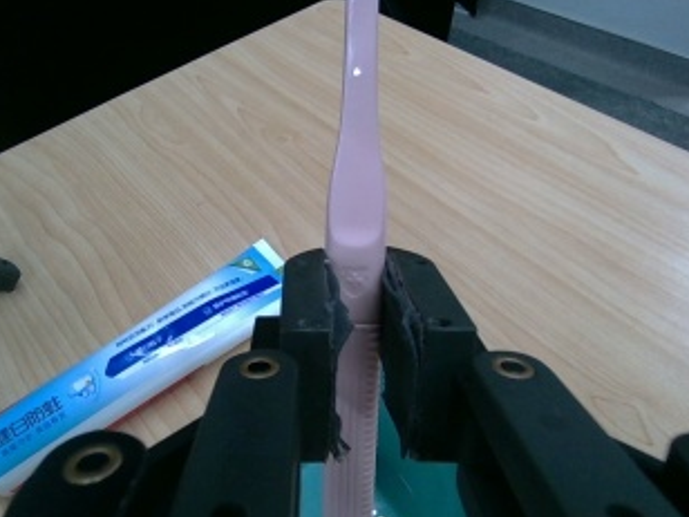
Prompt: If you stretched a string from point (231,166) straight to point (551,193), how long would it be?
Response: 23.6 cm

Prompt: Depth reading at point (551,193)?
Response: 34.8 cm

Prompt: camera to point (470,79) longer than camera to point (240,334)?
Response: yes

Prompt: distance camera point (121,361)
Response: 24.5 cm

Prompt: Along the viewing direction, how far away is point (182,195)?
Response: 36.1 cm

